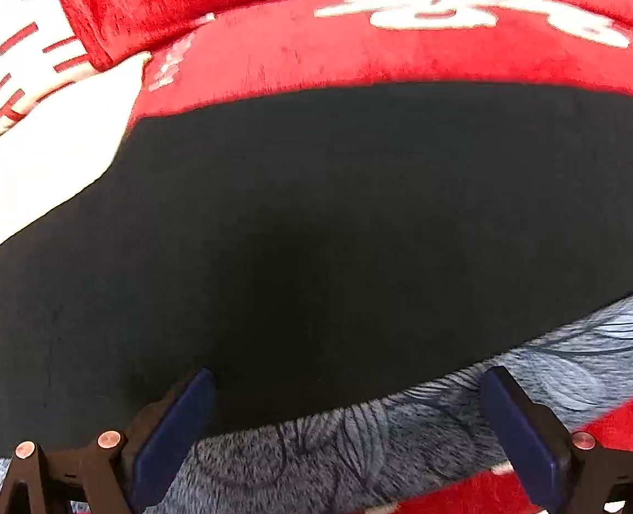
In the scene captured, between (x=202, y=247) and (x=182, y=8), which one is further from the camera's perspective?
(x=182, y=8)

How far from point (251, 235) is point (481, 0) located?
0.344 meters

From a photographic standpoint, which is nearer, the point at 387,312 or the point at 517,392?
the point at 517,392

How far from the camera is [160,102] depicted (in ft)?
0.824

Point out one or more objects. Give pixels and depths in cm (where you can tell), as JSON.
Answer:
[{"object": "white cloth", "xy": [12, 182]}, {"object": "pants", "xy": [344, 226]}, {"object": "red sofa seat", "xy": [399, 55], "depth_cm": 20.8}, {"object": "blue-grey leaf-patterned strip", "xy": [592, 354]}]

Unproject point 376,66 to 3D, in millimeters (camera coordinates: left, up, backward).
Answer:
(-39, 132, -206)

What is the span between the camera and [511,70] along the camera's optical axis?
0.610 feet

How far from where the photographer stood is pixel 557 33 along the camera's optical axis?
21.0cm

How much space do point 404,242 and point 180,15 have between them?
1.314ft

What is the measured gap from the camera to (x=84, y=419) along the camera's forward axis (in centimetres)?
12.6

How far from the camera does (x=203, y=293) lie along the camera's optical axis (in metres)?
0.137

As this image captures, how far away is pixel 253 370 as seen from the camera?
0.122 m

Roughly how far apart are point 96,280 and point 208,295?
0.073m

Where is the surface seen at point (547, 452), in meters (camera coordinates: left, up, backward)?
(-0.055, -0.047, -0.058)

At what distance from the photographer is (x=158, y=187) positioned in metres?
0.163

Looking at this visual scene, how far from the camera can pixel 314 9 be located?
0.283 m

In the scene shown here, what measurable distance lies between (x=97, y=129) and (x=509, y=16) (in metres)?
0.408

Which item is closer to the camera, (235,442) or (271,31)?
(235,442)
